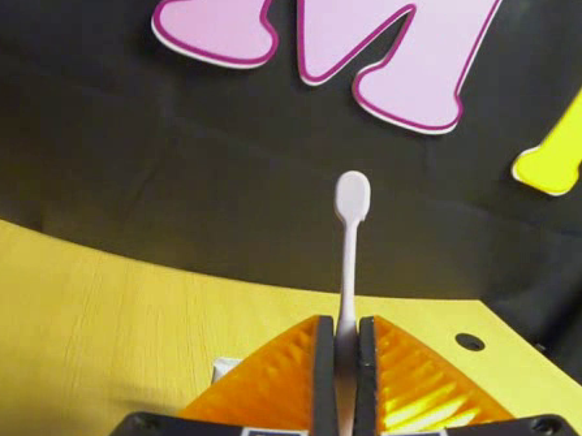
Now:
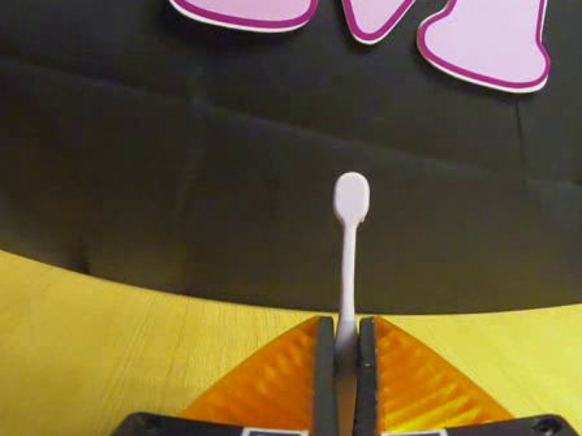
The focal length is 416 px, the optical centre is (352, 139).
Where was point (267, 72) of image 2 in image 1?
[225, 96]
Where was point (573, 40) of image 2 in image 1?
[491, 91]
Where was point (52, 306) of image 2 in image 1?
[19, 268]
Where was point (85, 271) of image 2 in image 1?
[38, 229]
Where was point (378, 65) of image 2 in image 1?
[317, 101]
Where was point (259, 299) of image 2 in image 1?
[192, 267]
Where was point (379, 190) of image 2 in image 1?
[299, 195]
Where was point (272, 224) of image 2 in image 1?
[210, 213]
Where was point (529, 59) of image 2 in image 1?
[444, 108]
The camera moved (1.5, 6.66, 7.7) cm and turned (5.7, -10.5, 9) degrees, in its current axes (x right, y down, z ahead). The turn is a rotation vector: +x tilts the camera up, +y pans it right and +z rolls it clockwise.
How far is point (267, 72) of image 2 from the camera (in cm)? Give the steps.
In image 1: (225, 96)
Lens distortion: too large to triangulate
Depth by eye ≈ 31.8 cm
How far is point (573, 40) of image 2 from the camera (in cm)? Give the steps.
In image 1: (491, 91)
Lens distortion: too large to triangulate
Depth by eye ≈ 36.9 cm
